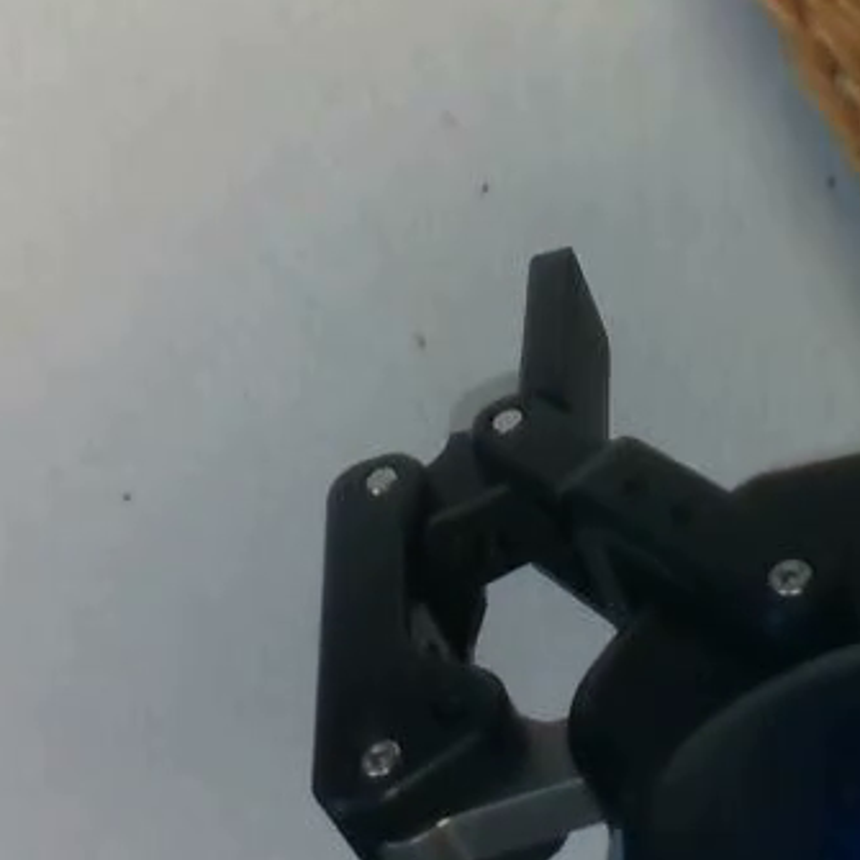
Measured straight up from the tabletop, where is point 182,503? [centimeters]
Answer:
0.0 cm
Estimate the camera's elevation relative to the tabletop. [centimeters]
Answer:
37.5 cm
